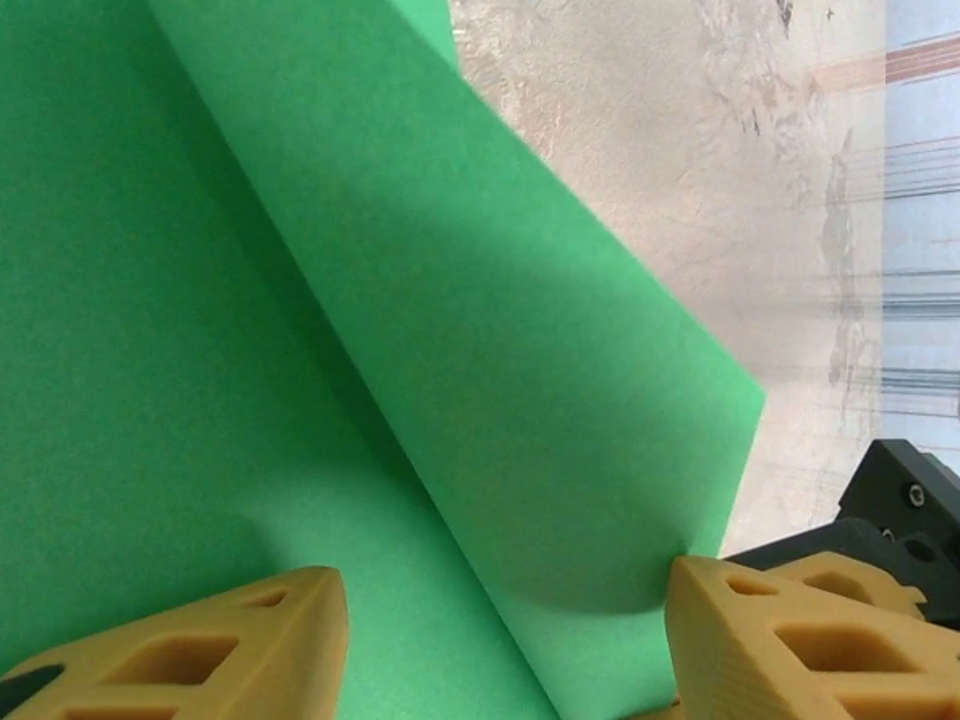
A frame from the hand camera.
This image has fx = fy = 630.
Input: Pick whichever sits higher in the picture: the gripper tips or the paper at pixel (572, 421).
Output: the paper at pixel (572, 421)
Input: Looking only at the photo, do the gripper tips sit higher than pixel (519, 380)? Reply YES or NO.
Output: NO
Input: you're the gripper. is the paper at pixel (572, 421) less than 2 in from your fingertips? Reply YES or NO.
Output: YES
